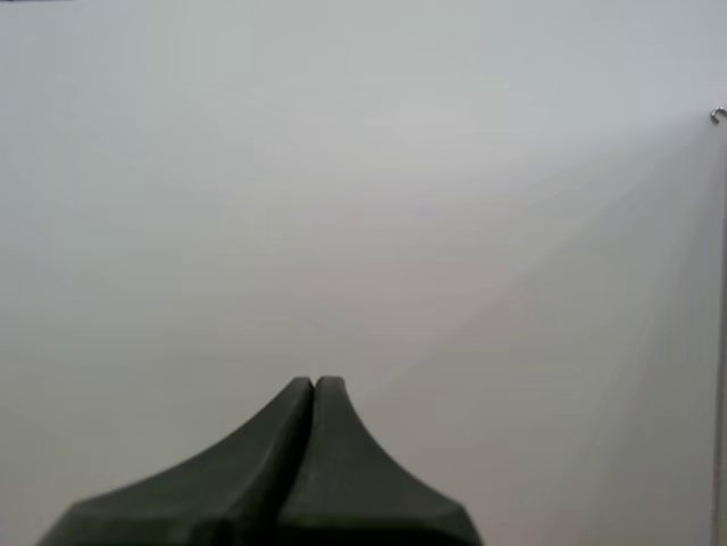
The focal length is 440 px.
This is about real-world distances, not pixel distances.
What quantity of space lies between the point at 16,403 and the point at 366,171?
522 mm

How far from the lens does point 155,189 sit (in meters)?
0.52

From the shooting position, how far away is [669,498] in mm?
543

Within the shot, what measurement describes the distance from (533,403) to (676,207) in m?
0.28

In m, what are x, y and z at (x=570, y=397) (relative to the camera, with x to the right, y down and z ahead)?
(0.248, 0.145, 0.530)

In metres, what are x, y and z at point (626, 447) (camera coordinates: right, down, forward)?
(0.320, 0.209, 0.537)

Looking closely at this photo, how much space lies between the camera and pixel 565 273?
51.3 cm

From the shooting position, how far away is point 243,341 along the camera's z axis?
529 millimetres

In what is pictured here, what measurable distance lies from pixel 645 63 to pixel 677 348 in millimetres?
332

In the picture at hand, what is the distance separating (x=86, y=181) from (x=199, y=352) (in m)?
0.24

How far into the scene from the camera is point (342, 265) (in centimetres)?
51.6

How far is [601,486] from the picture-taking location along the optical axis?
0.54 meters

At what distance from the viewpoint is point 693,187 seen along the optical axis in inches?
19.75

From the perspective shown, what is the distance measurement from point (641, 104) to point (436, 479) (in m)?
0.50

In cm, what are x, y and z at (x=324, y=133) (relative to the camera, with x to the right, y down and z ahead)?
(-4.8, -16.5, 50.4)

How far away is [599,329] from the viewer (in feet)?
1.71

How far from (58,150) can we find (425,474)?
0.59 meters

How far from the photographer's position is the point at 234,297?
52.4cm
